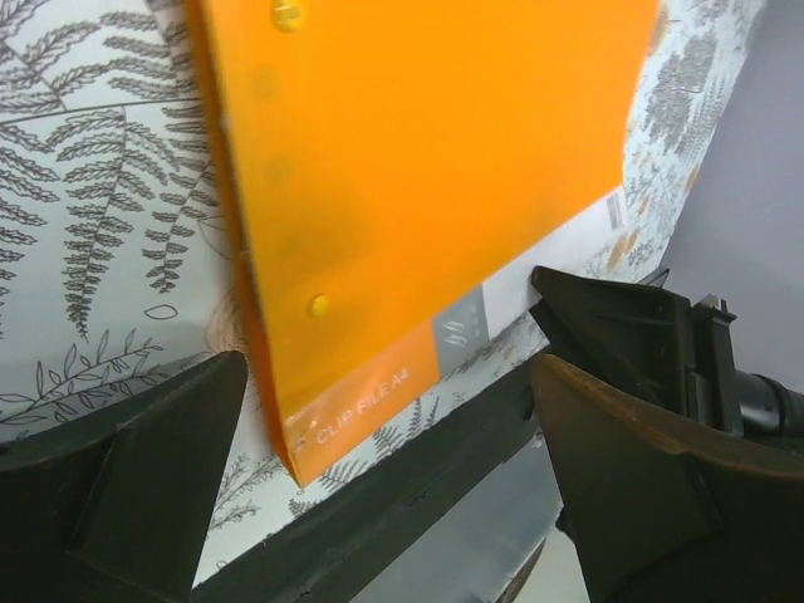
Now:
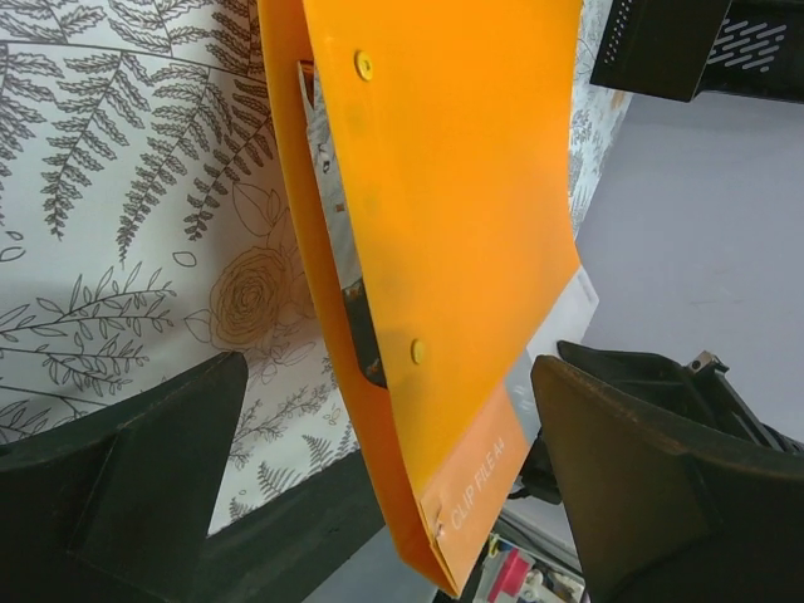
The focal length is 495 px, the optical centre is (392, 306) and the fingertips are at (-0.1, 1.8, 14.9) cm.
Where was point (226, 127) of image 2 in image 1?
[169, 165]
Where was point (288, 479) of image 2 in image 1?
[352, 469]
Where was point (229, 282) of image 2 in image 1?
[225, 319]
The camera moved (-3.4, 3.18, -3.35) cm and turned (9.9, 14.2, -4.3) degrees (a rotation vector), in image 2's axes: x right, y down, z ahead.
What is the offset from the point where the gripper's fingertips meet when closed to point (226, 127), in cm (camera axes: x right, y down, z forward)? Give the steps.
In image 1: (169, 165)
Lens distortion: small
Without the rotation = (169, 165) rotated by (-9.9, -14.2, 4.3) degrees = (23, 217)
Shift in x = 23 - 226 = -203 px
Pixels from centre = 23 - 392 = -369 px
Depth = (focal length · move right - pixels from centre · move ahead) / shift = (495 · (-3.4) - (-369) · (-3.35)) / (-203) = (-1683 - 1236.15) / (-203) = -2919.15 / (-203) = 14.4 cm
Right of the camera = (x - centre x) · depth / focal length = (226 - 392) · 14.4 / 495 = -4.8 cm
Down from the camera = (y - centre y) · depth / focal length = (127 - 306) · 14.4 / 495 = -5.2 cm
From the fingertips = (right, down, depth) - fingertips = (-4.8, -5.2, 14.4) - (-0.1, 1.8, 14.9) = (-4.7, -7.0, -0.5) cm
Between the fingers? no
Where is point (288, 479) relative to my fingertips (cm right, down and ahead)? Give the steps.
In image 1: (352, 469)
Lens distortion: small
Without the rotation = (352, 469) rotated by (-9.9, -14.2, 4.3) degrees = (197, 575)
Shift in y = 575 - 479 = 96 px
Pixels from centre = 575 - 306 = 269 px
Depth = (focal length · move down - pixels from centre · move ahead) / shift = (495 · 3.18 - 269 · (-3.35)) / 96 = (1574.1 - (-901.15)) / 96 = 2475.25 / 96 = 25.8 cm
Right of the camera = (x - centre x) · depth / focal length = (288 - 392) · 25.8 / 495 = -5.4 cm
Down from the camera = (y - centre y) · depth / focal length = (479 - 306) · 25.8 / 495 = 9.0 cm
From the fingertips = (right, down, depth) - fingertips = (-5.4, 9.0, 25.8) - (-0.1, 1.8, 14.9) = (-5.3, 7.2, 10.9) cm
Between the fingers? no
